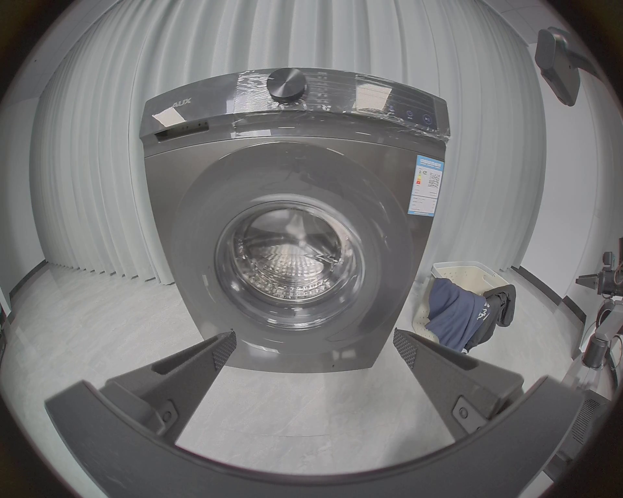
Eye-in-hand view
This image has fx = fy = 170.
Which of the spot at pixel x=428, y=193 and the spot at pixel x=452, y=183 is at the greater distance from the camera? the spot at pixel x=452, y=183
When you look at this picture and think about how far things are from the camera, which would you say is nearer, the spot at pixel x=354, y=144 or the spot at pixel x=172, y=226? the spot at pixel x=354, y=144
Estimate, in the real 3D scene, the distance from the spot at pixel x=335, y=211 to the spot at pixel x=309, y=111. Use centimeters. 16.1 centimeters
Let me know the depth of the spot at pixel x=335, y=211. Use centimeters. 26.9 centimeters
Report the point-to-point distance between the spot at pixel x=172, y=226 and the spot at pixel x=363, y=238. Use centimeters. 37.9 centimeters
Estimate the distance that separates the spot at pixel x=354, y=144 and the spot at pixel x=452, y=183. Use centimeters. 92.1 centimeters
